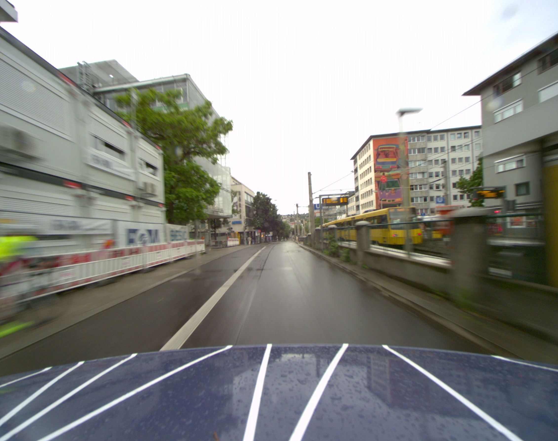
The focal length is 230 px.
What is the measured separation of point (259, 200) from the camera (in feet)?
175

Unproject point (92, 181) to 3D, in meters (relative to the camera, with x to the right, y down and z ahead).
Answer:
(-5.69, -1.18, 6.68)

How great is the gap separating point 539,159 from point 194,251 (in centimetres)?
1488

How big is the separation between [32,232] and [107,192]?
270 cm

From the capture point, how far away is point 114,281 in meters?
7.03

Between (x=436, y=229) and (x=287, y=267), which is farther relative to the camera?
(x=287, y=267)

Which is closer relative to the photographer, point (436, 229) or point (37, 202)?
point (436, 229)

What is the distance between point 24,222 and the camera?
15.4ft

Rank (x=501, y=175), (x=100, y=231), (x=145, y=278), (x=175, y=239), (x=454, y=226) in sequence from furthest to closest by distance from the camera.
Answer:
(x=501, y=175) → (x=175, y=239) → (x=145, y=278) → (x=100, y=231) → (x=454, y=226)

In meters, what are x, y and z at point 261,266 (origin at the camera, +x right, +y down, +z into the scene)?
(-0.87, 2.19, 10.55)

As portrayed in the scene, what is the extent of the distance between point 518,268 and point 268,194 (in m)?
53.5

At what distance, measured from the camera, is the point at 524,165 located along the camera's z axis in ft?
12.1

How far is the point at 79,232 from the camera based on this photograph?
5.88m

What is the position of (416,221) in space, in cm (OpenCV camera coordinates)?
(1145, 12, 1937)

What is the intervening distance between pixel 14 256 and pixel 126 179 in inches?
230

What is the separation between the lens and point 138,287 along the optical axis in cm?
672

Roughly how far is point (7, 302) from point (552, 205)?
24.4 ft

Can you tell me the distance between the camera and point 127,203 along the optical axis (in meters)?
8.24

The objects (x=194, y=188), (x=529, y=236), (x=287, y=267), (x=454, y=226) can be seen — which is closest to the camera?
(x=529, y=236)

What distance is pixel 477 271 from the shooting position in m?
3.50

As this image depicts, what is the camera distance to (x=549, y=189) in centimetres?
297

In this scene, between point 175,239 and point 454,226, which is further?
point 175,239

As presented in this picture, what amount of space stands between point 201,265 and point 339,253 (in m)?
6.95
